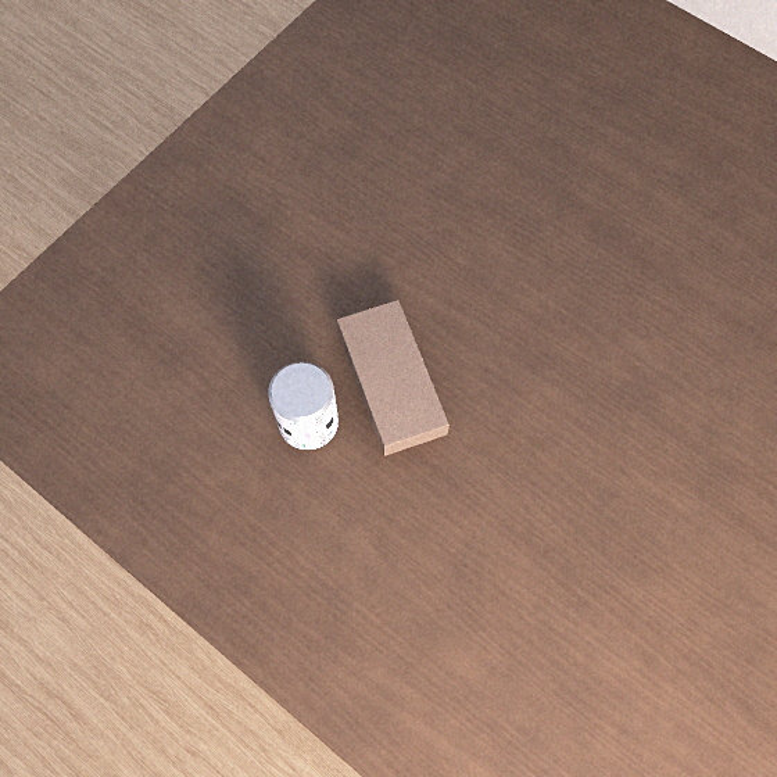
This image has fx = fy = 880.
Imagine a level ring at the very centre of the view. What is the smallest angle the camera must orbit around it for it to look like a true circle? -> 22 deg
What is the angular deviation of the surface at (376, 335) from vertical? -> 90 deg
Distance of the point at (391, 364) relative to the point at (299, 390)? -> 14 cm
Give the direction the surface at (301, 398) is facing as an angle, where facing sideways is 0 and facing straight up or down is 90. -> 90 deg
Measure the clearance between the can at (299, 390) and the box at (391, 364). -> 4 cm
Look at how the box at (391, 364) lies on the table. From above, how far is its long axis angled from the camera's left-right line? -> 70 deg
